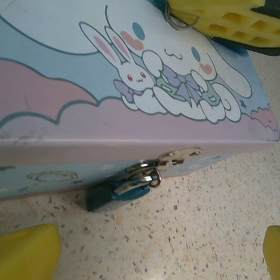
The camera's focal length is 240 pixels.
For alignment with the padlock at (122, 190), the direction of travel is left.
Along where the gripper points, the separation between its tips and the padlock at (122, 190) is 2.3 cm.
